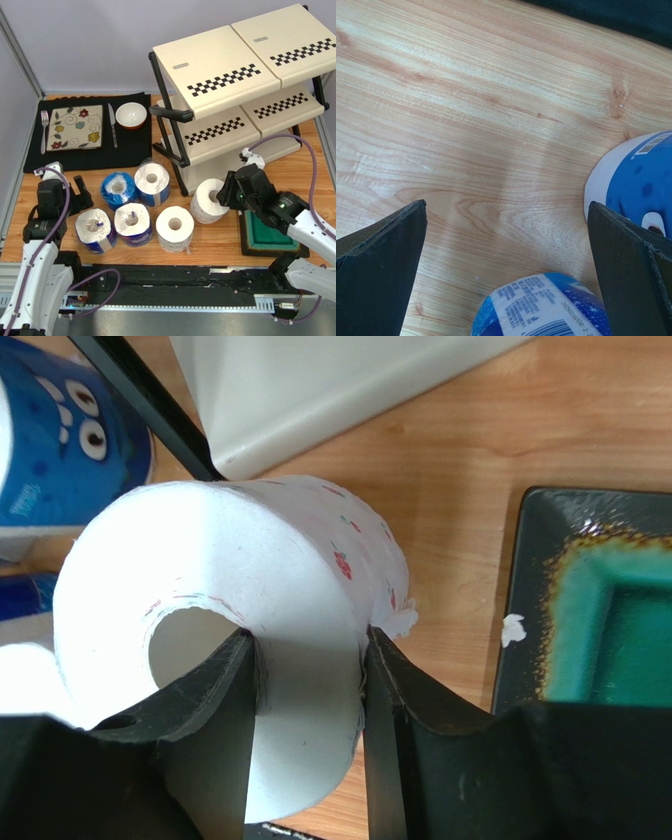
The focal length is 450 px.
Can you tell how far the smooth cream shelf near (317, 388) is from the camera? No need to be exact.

23 centimetres

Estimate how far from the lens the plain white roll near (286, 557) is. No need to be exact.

12 centimetres

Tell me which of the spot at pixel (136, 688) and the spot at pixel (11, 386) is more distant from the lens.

the spot at pixel (11, 386)

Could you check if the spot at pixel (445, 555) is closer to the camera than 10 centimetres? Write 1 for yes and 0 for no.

0

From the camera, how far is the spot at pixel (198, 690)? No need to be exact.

9 centimetres

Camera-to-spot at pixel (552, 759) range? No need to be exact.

3 centimetres

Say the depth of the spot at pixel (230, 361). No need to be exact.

24 centimetres

